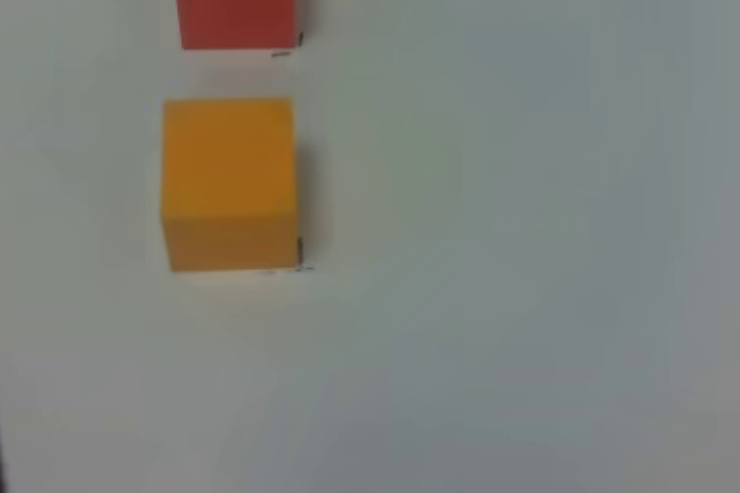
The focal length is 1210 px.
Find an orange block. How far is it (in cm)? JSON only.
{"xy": [226, 148], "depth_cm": 37.1}
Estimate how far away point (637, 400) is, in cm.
37.0
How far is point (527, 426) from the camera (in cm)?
36.4
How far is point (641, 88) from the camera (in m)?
0.437
